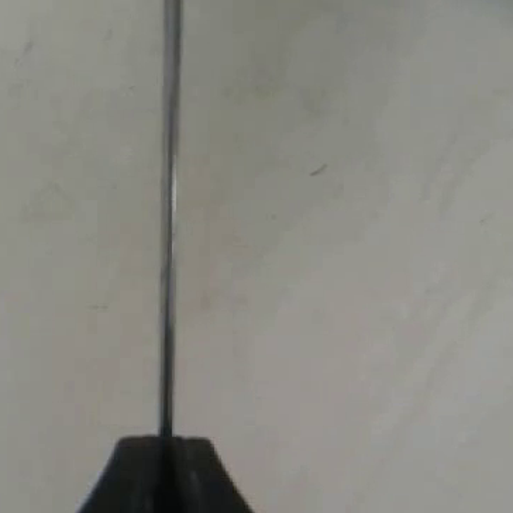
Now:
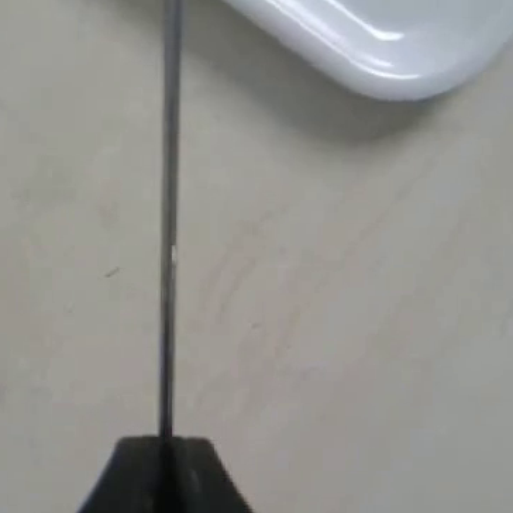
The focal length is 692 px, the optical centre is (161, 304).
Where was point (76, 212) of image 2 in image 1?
[275, 115]
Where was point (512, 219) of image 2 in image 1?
out of view
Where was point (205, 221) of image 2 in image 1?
[418, 113]
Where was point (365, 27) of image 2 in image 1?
out of view
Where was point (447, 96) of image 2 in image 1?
out of view
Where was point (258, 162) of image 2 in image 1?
[482, 38]
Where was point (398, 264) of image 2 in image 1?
out of view
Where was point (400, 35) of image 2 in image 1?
out of view
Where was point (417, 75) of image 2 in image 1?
out of view
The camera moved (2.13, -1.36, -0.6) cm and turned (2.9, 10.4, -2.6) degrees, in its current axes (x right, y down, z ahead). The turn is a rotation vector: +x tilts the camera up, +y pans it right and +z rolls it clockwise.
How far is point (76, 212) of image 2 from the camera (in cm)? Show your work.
Same point in image 1: (275, 115)
Lens distortion: small
Without the rotation = (275, 115) rotated by (-2.9, -10.4, 2.6) degrees = (155, 157)
Shift in x = 155 - 76 = 79 px
Pixels from centre = 155 - 161 = -6 px
Depth = (focal length * move right - pixels from centre * move ahead) / shift = (692 * 2.13 - (-6) * (-0.6)) / 79 = (1473.96 - 3.6) / 79 = 1470.36 / 79 = 18.6 cm
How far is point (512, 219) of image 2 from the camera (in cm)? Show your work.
Same point in image 1: out of view, so can't triangulate
Estimated depth ≈ 19.8 cm
